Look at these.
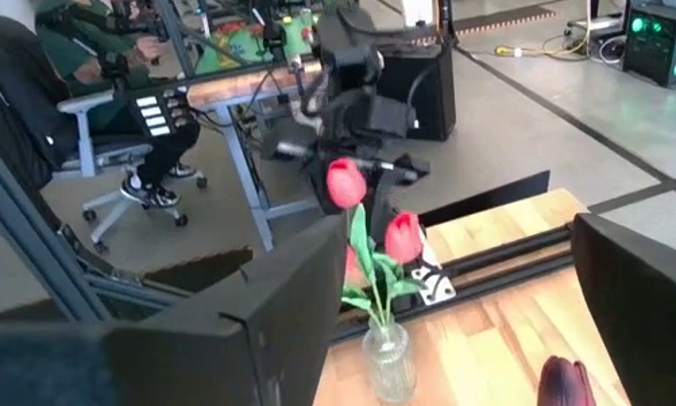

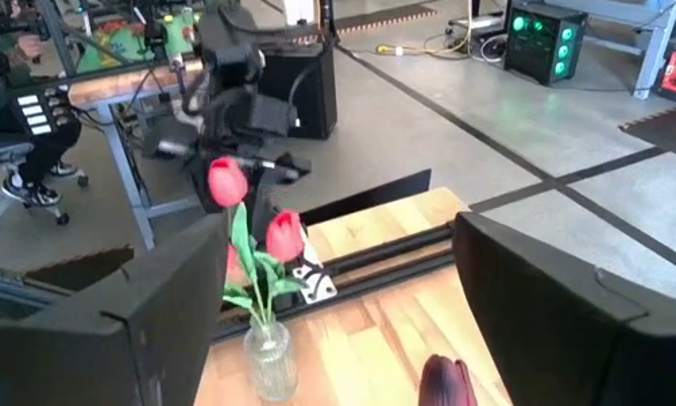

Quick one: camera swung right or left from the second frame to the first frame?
Left
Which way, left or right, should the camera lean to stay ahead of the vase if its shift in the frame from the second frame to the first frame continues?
Right
